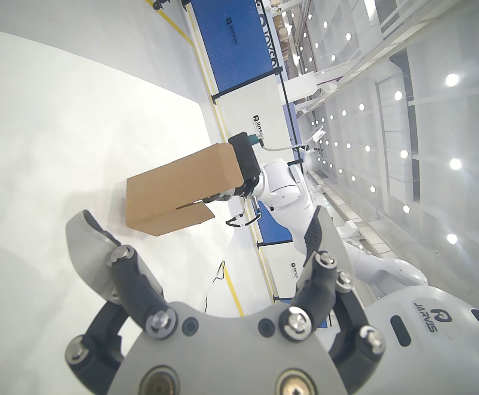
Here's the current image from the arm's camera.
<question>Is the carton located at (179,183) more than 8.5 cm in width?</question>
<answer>yes</answer>
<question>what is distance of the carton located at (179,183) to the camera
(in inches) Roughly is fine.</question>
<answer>around 10 in</answer>
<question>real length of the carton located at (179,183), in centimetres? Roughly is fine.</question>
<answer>around 19 cm</answer>
